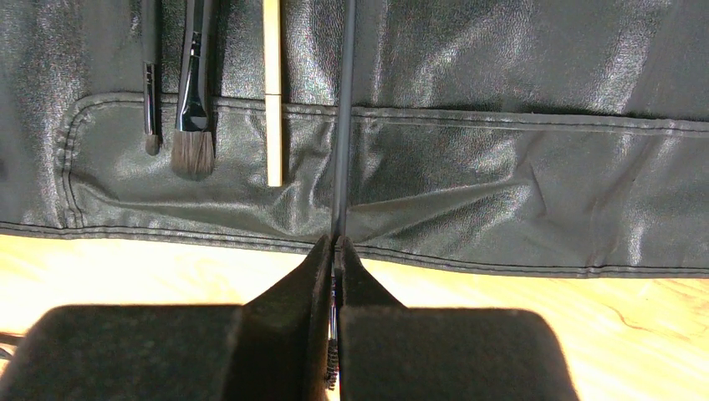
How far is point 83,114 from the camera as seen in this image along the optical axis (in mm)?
163

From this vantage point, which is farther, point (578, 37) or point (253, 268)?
point (253, 268)

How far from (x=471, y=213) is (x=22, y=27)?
21.3 centimetres

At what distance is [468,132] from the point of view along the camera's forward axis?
156 mm

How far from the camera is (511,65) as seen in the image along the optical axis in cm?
15.0

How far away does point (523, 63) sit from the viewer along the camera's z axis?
0.489 feet

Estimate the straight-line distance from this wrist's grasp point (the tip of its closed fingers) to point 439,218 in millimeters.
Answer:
55

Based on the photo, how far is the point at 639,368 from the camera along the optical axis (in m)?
0.207

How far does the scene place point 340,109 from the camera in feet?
0.515

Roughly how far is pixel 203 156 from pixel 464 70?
12.2 cm

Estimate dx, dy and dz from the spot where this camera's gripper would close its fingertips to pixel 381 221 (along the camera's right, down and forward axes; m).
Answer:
(0.021, -0.008, 0.026)

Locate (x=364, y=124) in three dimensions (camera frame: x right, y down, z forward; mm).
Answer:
(6, -32, 159)

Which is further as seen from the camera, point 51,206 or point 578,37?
point 51,206

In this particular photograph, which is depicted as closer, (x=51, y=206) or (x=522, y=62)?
(x=522, y=62)

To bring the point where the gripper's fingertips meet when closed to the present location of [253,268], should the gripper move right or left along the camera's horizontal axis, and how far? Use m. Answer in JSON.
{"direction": "left", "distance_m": 0.046}

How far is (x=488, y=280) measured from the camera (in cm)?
19.0

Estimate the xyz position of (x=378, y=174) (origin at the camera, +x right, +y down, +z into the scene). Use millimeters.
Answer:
(13, -11, 166)

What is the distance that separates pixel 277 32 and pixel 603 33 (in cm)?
13.2

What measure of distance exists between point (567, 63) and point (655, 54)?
0.116ft

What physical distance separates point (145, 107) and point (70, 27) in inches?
1.72

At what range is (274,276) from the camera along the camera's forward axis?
194 mm

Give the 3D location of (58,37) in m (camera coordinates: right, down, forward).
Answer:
(-0.125, -0.069, 0.152)

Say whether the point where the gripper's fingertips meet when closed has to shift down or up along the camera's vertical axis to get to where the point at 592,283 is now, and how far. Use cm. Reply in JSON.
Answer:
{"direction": "down", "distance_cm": 2.6}

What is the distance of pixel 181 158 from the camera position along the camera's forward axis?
0.535 ft

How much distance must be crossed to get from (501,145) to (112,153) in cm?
17.9
